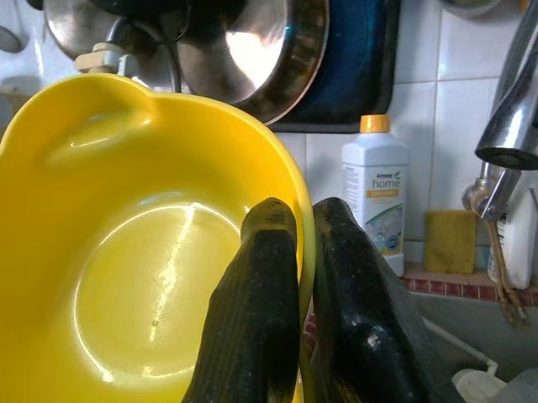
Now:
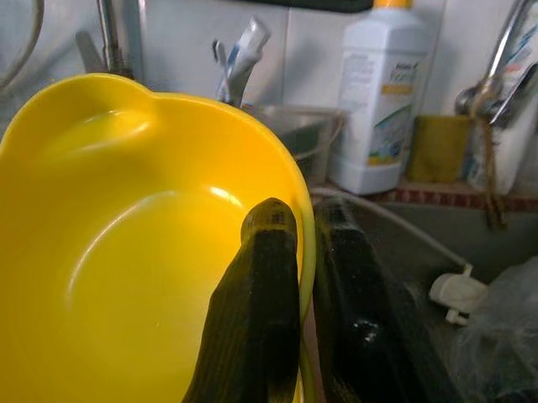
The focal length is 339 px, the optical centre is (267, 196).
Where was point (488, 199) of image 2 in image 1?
[500, 291]
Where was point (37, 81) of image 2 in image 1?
hidden
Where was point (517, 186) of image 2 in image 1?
[535, 279]
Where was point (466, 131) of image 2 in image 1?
[473, 224]
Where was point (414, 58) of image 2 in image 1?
[394, 168]
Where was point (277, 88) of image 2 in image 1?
hidden
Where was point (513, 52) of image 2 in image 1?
hidden
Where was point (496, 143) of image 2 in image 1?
[501, 236]
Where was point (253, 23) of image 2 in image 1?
hidden
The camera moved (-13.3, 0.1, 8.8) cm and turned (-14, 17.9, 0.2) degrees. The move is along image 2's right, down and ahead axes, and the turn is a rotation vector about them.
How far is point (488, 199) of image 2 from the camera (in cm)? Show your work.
In image 1: (500, 291)
Lens distortion: small
Corrected for the turn = (500, 291) rotated by (14, -17.9, -0.2) degrees = (363, 198)
Parallax in x = 363 − 488 = -125 px
Pixels from centre = 363 − 267 = 96 px
Depth = (focal length × move right − pixels from centre × move ahead) / parallax = (339 × (-13.3) − 96 × 8.8) / (-125) = (-4508.7 − 844.8) / (-125) = -5353.5 / (-125) = 42.8 cm
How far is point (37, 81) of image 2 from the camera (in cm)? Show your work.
In image 1: hidden, so can't triangulate
Depth by eye ≈ 45.3 cm
